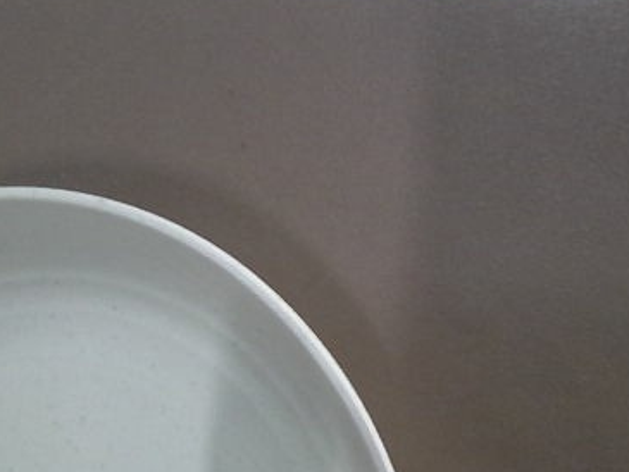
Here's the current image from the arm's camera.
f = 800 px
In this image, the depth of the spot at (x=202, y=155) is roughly 219 mm.
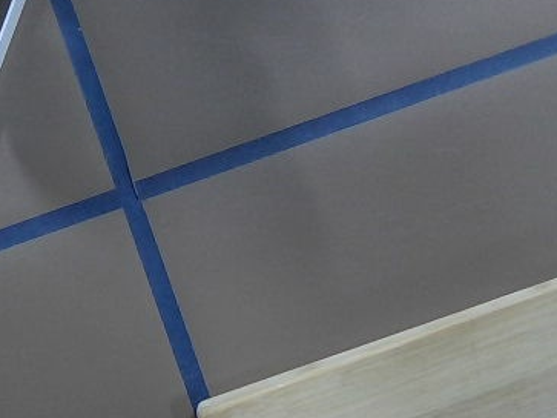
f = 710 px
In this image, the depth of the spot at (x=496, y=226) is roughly 363 mm.
